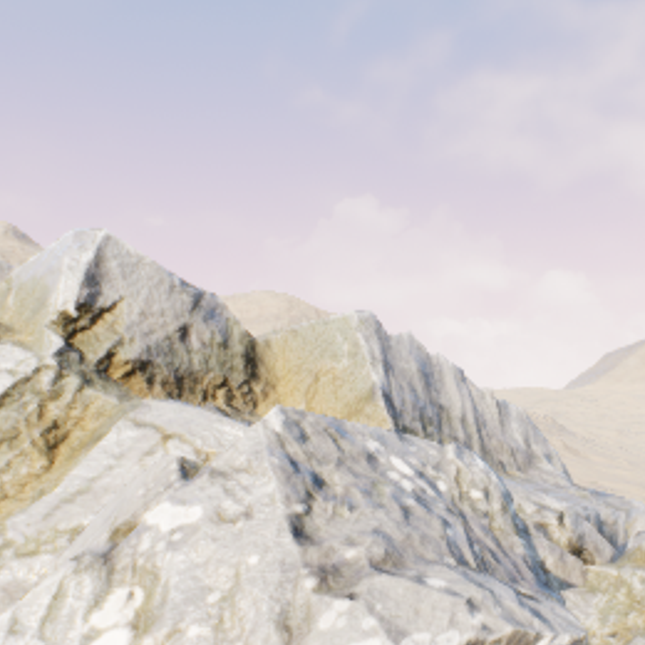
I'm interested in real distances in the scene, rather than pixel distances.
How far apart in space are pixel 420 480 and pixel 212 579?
5066 mm

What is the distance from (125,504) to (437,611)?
532 centimetres

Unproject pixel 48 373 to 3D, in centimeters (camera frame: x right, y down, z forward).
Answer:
(-510, 114, 1661)

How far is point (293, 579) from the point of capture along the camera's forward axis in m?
7.92

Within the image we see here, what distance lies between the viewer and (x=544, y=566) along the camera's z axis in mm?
15226

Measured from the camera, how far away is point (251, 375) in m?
20.5

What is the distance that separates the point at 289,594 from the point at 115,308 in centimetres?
1173

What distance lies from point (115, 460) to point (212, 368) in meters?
5.08

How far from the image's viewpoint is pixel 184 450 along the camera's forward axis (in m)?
14.6

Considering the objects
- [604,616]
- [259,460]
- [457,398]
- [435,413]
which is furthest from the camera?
[457,398]

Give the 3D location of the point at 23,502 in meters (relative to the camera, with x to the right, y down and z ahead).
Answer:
(-5.24, 3.39, 15.40)

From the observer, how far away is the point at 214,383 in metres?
19.6

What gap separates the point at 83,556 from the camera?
9.23 meters

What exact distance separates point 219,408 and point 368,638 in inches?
454

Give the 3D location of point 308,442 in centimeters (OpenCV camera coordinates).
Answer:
(-12, 169, 1078)

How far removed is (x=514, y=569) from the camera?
12.5m

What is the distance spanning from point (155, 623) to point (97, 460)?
713 centimetres

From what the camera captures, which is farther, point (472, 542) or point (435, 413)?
point (435, 413)

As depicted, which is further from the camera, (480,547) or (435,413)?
(435,413)

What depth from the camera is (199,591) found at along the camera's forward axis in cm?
824

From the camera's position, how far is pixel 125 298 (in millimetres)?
18630

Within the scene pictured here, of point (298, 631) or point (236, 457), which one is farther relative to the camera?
point (236, 457)

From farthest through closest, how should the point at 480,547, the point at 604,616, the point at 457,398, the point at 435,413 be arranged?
the point at 457,398 → the point at 435,413 → the point at 604,616 → the point at 480,547
